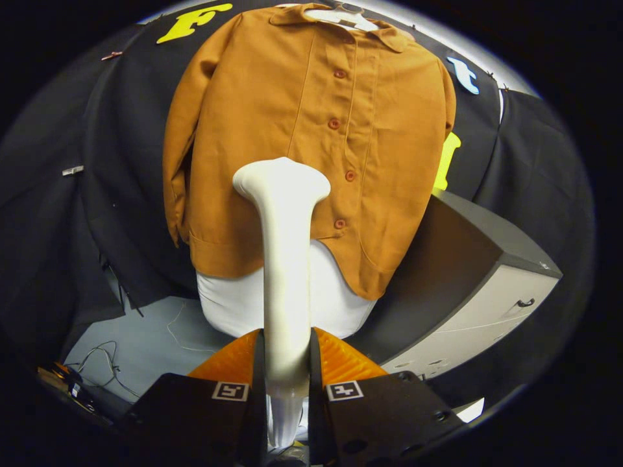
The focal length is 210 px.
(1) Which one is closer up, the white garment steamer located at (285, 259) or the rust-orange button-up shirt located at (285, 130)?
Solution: the white garment steamer
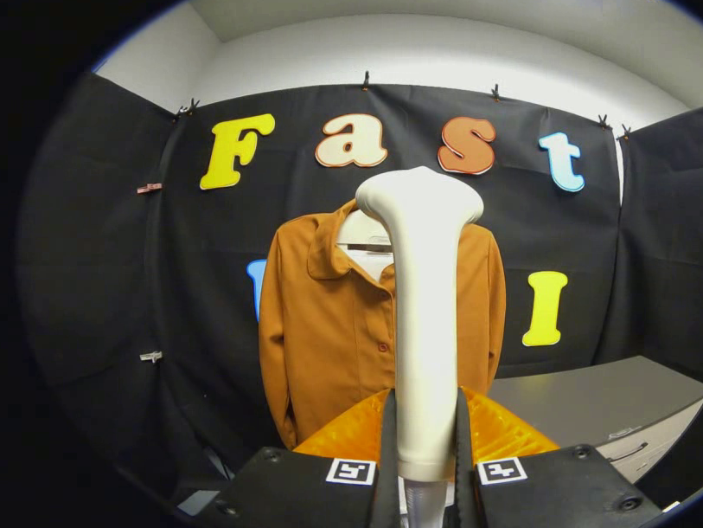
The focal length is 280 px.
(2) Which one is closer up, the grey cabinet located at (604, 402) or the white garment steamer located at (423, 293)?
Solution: the white garment steamer
